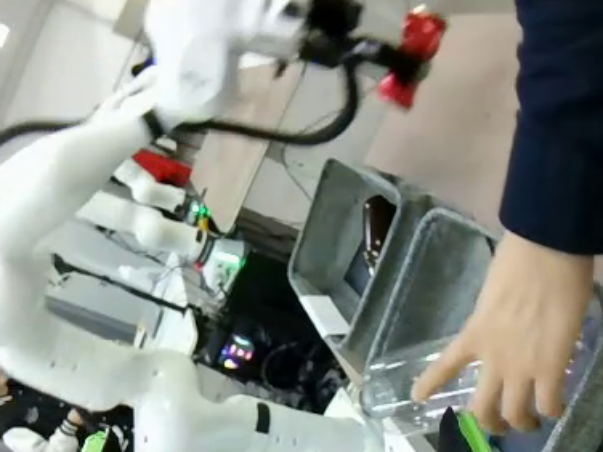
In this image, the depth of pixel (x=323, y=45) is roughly 661 mm.
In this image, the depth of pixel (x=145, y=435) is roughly 864 mm.
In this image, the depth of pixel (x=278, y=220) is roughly 2107 mm.
